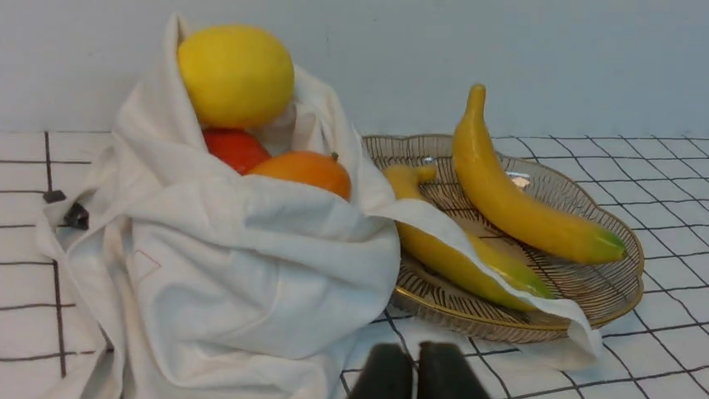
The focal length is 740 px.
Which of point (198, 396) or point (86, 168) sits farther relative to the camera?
point (86, 168)

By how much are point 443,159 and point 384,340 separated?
0.767 feet

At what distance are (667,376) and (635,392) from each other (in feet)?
0.124

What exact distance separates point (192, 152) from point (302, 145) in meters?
0.119

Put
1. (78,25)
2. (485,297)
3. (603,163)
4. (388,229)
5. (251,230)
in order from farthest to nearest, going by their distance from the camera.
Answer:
(603,163) → (78,25) → (485,297) → (388,229) → (251,230)

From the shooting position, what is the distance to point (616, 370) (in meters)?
0.492

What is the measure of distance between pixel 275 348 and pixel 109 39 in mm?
303

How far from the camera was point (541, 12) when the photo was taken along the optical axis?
27.03 inches

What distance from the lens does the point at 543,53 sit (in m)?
0.716

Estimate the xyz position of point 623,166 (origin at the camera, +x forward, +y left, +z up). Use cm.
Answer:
(76.5, -28.1, 3.4)

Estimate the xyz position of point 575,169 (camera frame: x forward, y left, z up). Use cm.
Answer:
(73.7, -22.2, 3.0)

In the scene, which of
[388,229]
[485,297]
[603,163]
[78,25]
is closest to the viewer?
[388,229]

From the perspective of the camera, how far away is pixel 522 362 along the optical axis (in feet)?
1.557

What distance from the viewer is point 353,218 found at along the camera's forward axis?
0.400 metres

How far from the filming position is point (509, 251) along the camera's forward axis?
570mm

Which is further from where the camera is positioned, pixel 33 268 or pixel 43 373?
pixel 33 268

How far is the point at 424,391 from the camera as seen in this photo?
9.8 cm

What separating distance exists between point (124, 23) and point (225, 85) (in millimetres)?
171

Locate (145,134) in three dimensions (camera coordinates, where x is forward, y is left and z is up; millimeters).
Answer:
(417, 114, 35)

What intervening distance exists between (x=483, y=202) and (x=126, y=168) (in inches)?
10.66

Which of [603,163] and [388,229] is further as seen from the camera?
[603,163]

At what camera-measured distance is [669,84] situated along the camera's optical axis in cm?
79.0

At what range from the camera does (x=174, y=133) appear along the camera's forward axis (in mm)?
409
